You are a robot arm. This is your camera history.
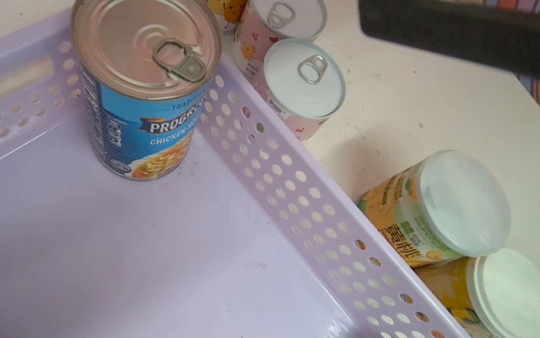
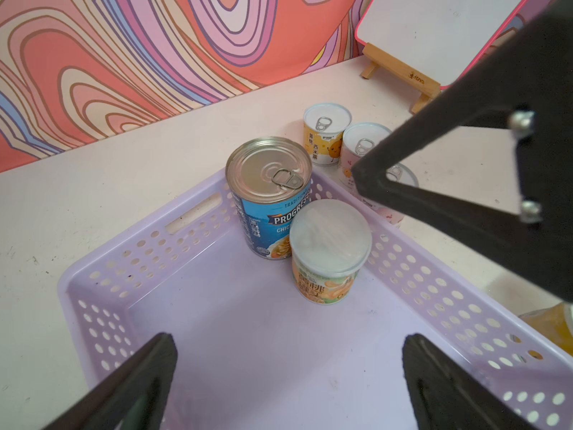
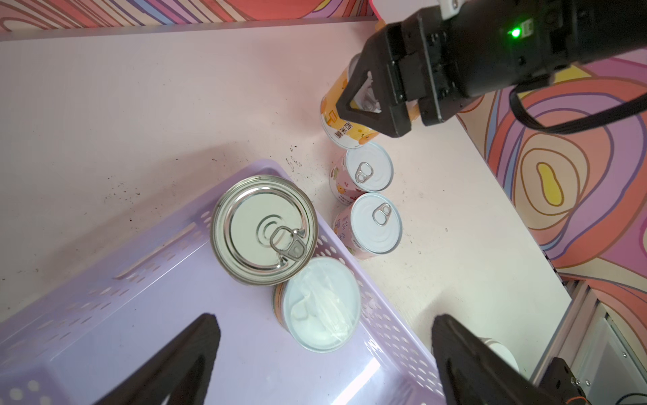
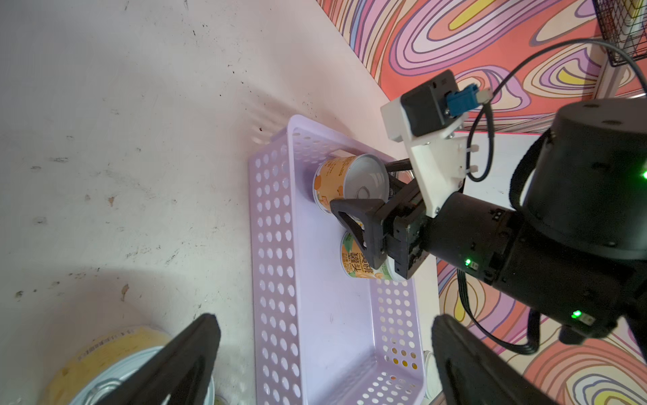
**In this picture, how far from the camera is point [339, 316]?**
0.333 m from the camera.

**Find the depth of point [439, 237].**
It's roughly 0.198 m from the lens.

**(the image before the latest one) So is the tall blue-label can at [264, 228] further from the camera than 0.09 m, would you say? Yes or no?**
yes

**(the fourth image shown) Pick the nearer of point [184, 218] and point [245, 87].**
Point [184, 218] is closer to the camera.

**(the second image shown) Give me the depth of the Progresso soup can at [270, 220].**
That's 0.232 m.

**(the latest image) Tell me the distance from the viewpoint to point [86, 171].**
0.157 m from the camera.

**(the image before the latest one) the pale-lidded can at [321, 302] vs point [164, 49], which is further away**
I'd go with point [164, 49].

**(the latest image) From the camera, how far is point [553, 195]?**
Somewhere near 0.136 m.

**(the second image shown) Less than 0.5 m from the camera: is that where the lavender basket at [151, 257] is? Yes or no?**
yes

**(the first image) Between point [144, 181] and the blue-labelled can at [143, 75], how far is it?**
Approximately 0.107 m.

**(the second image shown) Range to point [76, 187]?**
Roughly 0.382 m from the viewpoint.

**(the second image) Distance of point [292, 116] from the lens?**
Looks like 0.471 m.

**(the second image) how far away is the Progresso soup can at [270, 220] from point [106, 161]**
About 0.357 m apart.

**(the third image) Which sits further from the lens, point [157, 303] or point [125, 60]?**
Point [125, 60], it's more distant.

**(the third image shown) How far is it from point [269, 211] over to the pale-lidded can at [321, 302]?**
~0.090 m

